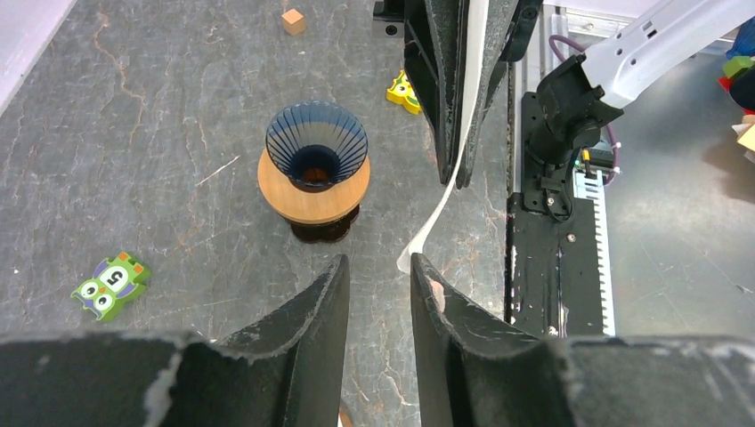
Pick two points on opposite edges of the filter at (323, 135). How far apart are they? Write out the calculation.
Physical span ≈ 9.2 cm
Endpoints: (285, 174), (348, 111)
Apparent span = √((348 - 285)² + (174 - 111)²) = 89 px
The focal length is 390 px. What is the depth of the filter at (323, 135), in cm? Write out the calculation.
Distance from the camera = focal length × physical span / apparent span = 390 × 9.2 / 89 = 40.3 cm
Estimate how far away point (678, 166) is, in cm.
55.9
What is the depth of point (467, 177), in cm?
16.0
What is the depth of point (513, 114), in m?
0.578
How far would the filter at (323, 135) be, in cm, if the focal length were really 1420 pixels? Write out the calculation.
Distance from the camera = focal length × physical span / apparent span = 1420 × 9.2 / 89 = 146.8 cm
